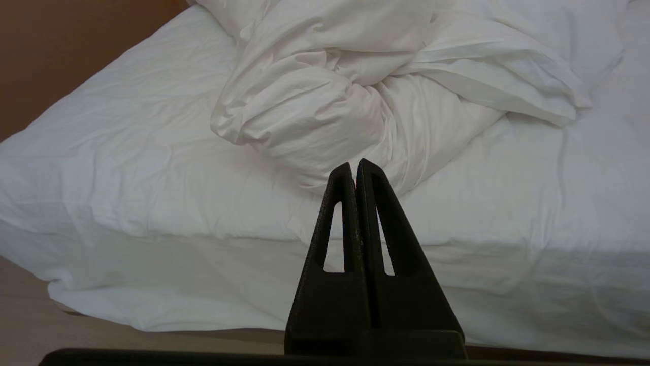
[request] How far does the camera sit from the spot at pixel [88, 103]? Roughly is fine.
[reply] roughly 685 mm
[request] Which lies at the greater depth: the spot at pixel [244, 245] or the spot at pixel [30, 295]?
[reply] the spot at pixel [30, 295]
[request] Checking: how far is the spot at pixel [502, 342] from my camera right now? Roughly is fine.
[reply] roughly 535 mm
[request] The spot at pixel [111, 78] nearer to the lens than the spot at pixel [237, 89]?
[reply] no
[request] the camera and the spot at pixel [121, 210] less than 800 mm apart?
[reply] yes
